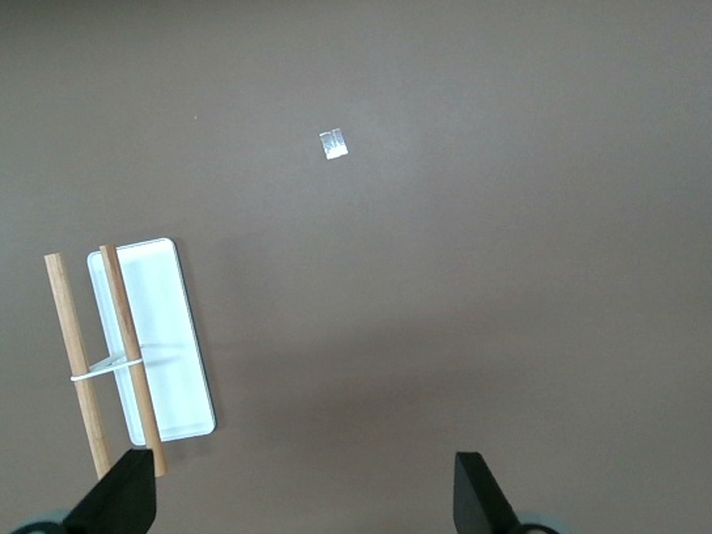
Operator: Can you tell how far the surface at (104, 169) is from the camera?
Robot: 58.5 centimeters
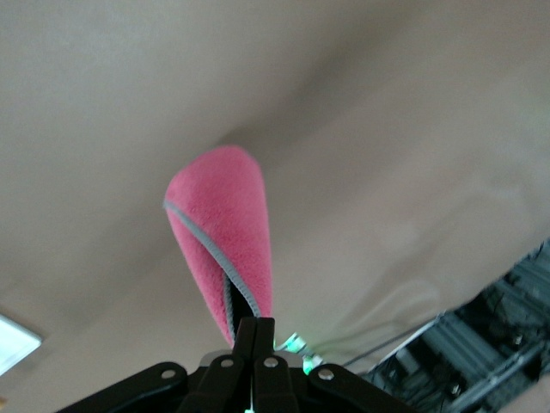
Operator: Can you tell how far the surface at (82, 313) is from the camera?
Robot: 55.2 centimeters
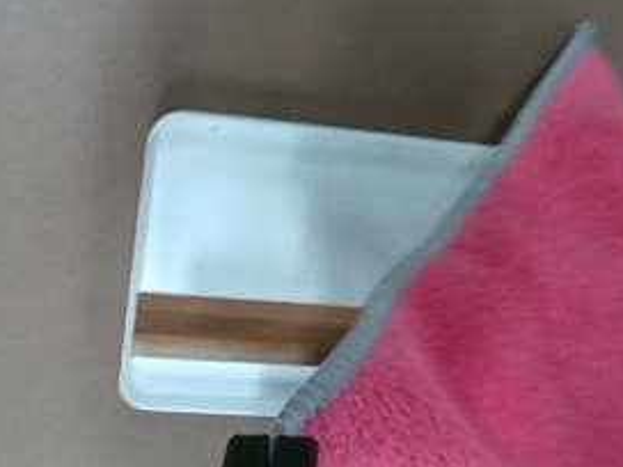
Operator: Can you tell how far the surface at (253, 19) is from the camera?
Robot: 28.3 centimeters
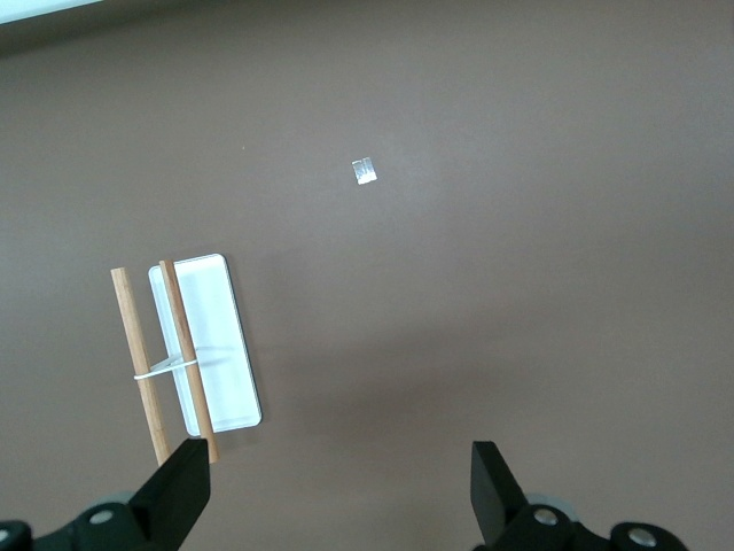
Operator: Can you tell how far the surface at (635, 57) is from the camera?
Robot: 55.2 centimeters
